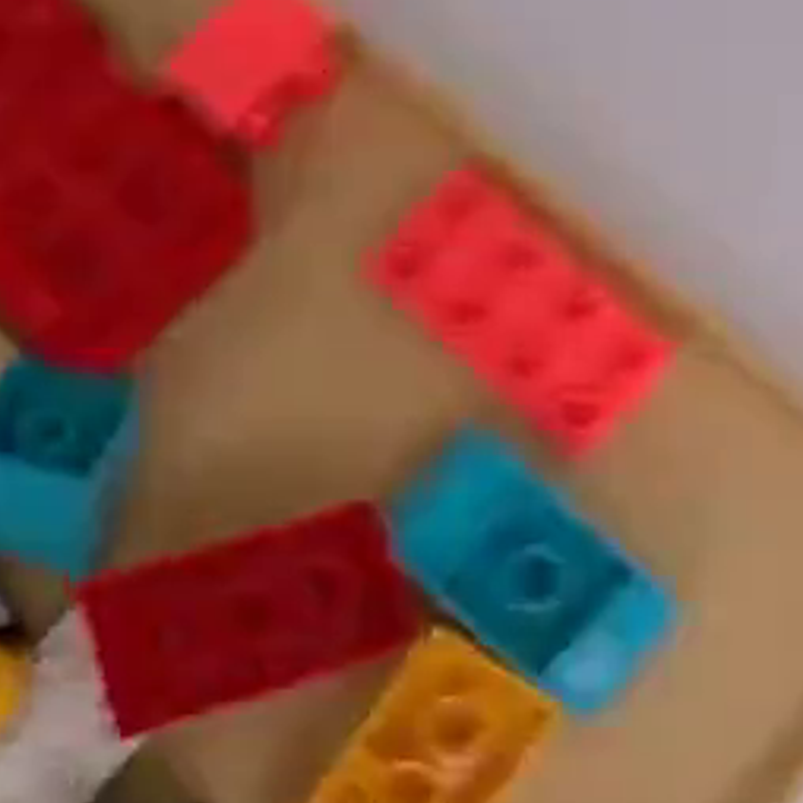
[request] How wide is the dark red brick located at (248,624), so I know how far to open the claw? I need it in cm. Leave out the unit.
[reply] 3.2
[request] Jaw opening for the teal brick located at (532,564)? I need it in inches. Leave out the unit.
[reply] 1.3
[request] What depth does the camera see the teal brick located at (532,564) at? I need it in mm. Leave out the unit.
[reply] 258
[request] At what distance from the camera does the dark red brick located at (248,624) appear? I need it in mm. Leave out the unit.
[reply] 252
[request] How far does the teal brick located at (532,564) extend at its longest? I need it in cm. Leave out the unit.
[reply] 6.0
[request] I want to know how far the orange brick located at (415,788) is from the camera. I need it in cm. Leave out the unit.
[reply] 25.6
